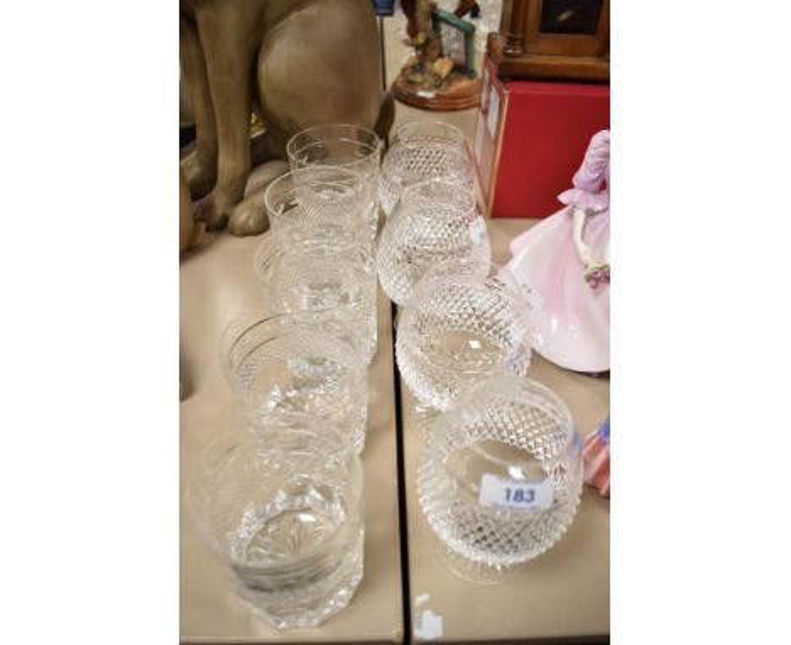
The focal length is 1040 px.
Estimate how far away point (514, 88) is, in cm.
74.8
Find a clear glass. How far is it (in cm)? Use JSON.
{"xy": [283, 519], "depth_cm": 54.4}
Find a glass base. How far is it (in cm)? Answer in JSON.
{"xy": [475, 568], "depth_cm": 53.2}
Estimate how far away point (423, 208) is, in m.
0.671
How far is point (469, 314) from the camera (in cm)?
64.5
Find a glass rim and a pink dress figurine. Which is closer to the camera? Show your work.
Glass rim: pixel (254, 453), depth ≈ 54.3 cm
Pink dress figurine: pixel (572, 269), depth ≈ 68.9 cm
Depths: 54.3 < 68.9
Answer: glass rim
